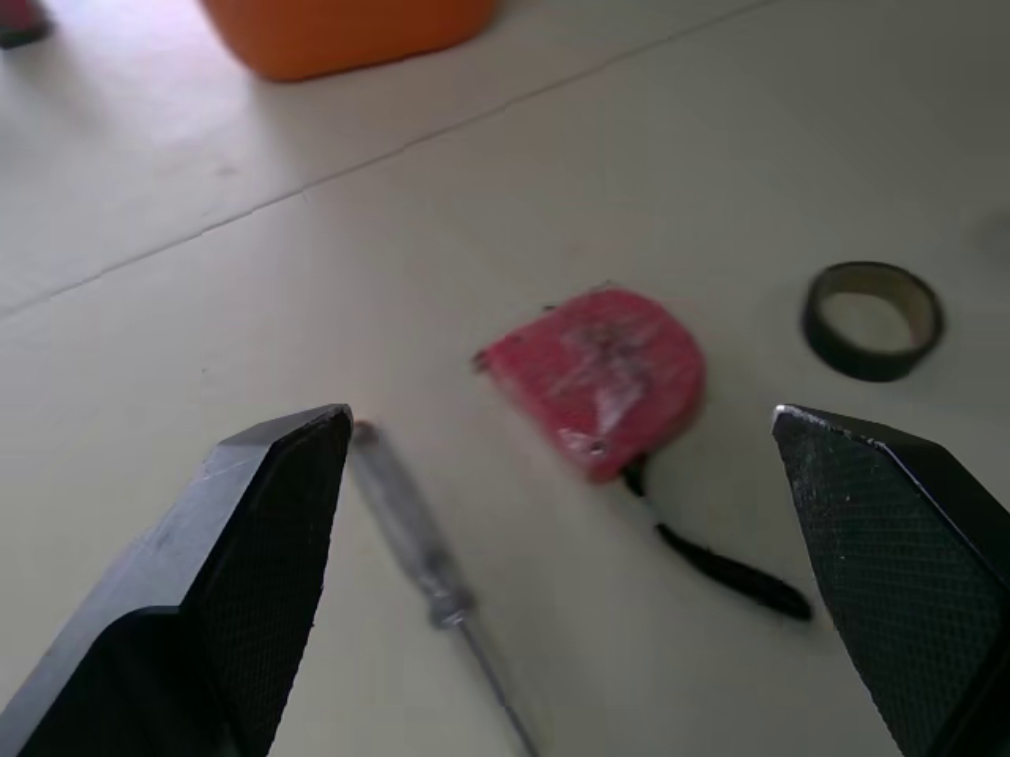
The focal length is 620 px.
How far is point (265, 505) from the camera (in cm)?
6.9
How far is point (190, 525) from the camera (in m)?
0.06
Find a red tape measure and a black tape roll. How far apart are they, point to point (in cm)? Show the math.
Red tape measure: at (597, 376), depth: about 18.9 cm
Black tape roll: at (871, 319), depth: about 20.6 cm
Gap in the image plane: about 9.7 cm
Depth gap = 20.6 - 18.9 = 1.7 cm
Distance = sqrt(gap in the image plane^2 + depth gap^2) = sqrt(9.7^2 + 1.7^2) = 9.8 cm
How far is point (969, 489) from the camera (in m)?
0.07
